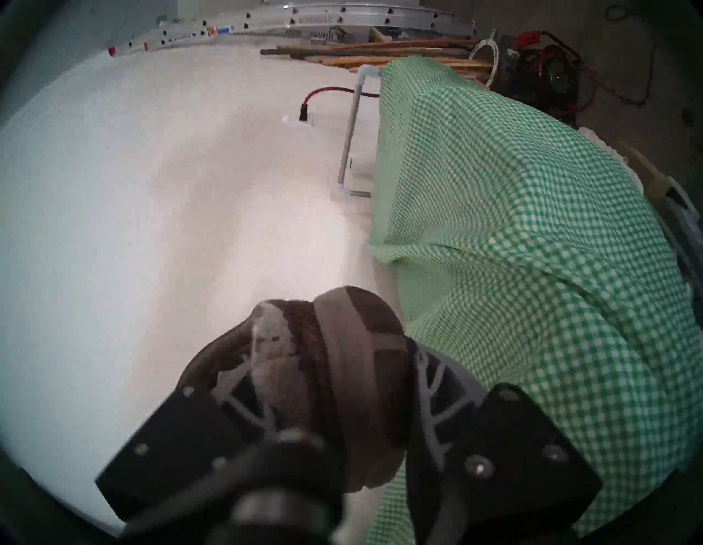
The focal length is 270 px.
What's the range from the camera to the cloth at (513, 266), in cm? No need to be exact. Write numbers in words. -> Sixteen centimetres
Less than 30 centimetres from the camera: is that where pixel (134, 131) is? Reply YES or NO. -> NO
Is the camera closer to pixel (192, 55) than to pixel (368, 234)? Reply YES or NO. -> NO
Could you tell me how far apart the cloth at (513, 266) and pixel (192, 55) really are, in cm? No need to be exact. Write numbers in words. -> Two hundred one centimetres
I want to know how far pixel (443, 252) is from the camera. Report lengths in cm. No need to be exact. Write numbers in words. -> Twenty-three centimetres
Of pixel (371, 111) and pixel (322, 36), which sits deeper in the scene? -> Pixel (322, 36)
